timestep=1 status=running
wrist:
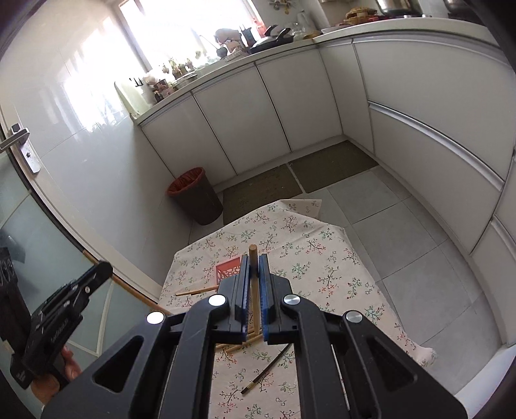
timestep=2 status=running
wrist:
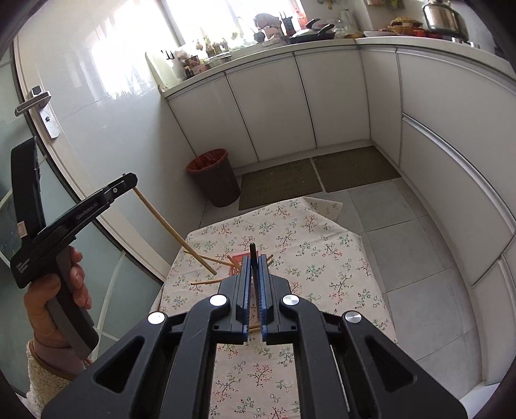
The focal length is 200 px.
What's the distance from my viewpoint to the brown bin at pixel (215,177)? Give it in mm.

Its depth is about 1095 mm.

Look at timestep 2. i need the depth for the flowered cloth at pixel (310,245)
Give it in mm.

Roughly 542 mm.

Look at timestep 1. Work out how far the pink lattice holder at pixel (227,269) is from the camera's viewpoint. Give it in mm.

The depth is 477 mm.

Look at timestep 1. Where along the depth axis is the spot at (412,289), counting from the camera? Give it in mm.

I'd estimate 498 mm.

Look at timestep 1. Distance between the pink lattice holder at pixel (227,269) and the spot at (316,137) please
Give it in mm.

It comes to 1119 mm.

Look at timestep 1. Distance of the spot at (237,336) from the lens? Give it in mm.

Somewhere near 69 mm.

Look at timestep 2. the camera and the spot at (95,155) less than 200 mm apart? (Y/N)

N

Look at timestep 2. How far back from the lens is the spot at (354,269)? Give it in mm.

Depth: 440 mm.

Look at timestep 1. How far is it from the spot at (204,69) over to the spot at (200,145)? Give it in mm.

It's about 751 mm.

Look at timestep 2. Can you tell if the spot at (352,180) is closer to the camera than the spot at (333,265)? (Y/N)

N

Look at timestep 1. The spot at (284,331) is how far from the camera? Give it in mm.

Maybe 68 mm.

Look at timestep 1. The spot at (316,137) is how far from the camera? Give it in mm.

The spot at (316,137) sits about 1243 mm away.

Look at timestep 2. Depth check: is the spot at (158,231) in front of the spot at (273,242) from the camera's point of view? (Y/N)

N

